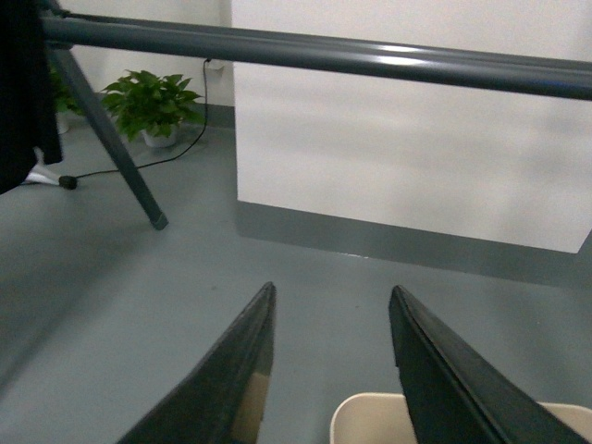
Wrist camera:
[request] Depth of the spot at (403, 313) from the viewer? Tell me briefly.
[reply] Around 3.4 in.
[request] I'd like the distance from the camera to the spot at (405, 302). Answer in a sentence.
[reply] The spot at (405, 302) sits about 3.5 in away.
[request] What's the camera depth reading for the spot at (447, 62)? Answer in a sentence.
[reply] The depth is 15.4 in.
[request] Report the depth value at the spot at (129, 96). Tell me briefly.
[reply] Somewhere near 56.3 in.
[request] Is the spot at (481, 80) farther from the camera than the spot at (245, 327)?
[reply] yes
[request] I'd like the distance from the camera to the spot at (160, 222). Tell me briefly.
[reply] Looks like 44.5 in.
